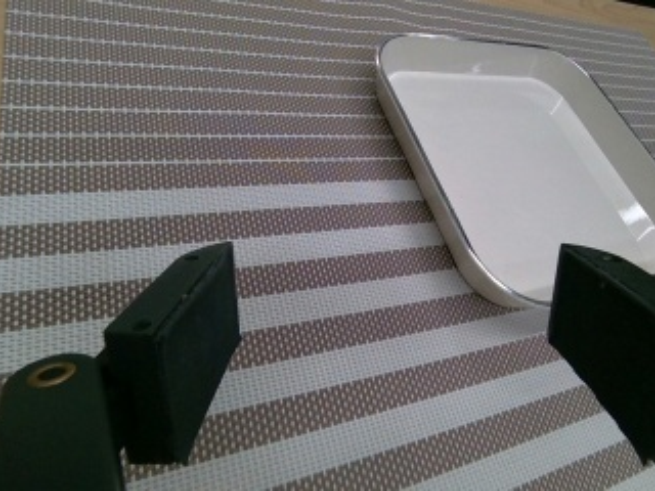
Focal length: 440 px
The spot at pixel column 406, row 150 and the spot at pixel column 580, row 31: which is further from the camera?

spot at pixel column 580, row 31

Compute the depth of the white tray near column 539, row 166 in camera coordinates. Answer in cm. Leave out the unit.

23.2

Please tell me the depth of the spot at pixel column 146, row 27 as seen from the camera. Answer in cm. Leave out the unit.

20.0

The placemat near column 177, row 154 is how far from the camera in cm? Leave out the unit.

17.0

So how far is the placemat near column 177, row 154 from the white tray near column 539, row 166 in cm? Leave out the unit.

18.2

Work out how far the spot at pixel column 508, row 164 is from the camera's viewpoint. Answer in cm. Leave out the unit.

22.6

How far is the spot at pixel column 142, row 416 from where the picture was taken in cm? Leave out the unit.

6.9

How far into the scene is the spot at pixel column 56, row 332, counting from the camera in cm? Leave out the unit.

12.8

